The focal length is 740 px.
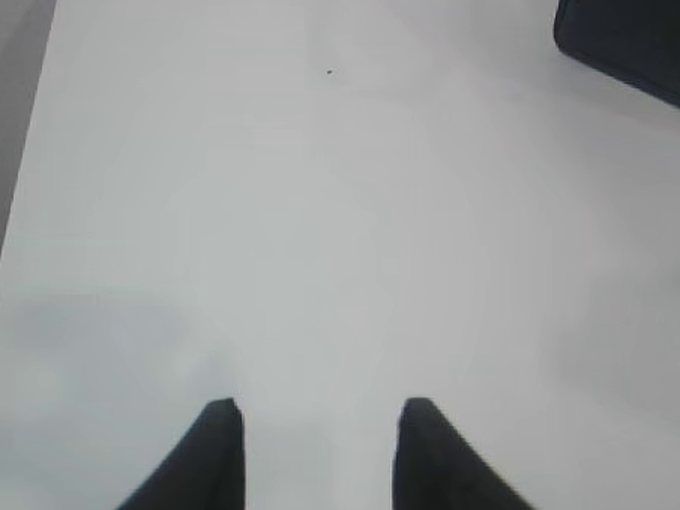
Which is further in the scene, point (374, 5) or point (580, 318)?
point (374, 5)

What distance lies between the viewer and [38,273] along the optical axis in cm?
40.8

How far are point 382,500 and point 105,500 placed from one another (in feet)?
0.405

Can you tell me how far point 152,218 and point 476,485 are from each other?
36.1cm

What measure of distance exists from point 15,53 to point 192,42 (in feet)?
0.652

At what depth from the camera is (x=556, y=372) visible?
349 mm

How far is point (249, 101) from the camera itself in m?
0.477

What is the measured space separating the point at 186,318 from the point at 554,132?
0.777 feet

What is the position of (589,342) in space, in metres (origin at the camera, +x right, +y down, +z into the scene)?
(0.117, 0.042, 0.357)

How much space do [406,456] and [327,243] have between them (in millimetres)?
304

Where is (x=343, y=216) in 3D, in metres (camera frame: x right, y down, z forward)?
(0.002, -0.021, 0.414)

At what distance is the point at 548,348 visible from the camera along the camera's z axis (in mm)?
356

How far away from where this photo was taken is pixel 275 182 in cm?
43.3

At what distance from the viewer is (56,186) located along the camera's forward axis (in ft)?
1.465

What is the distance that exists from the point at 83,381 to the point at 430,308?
17.8cm

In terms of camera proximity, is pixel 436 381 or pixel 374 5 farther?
pixel 374 5

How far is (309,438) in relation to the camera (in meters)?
0.338

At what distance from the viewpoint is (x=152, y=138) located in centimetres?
46.4

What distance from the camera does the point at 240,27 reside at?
52.2 cm

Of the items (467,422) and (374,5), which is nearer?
(467,422)

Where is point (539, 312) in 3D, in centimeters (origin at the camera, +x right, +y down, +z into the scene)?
(9.8, 2.8, 36.8)
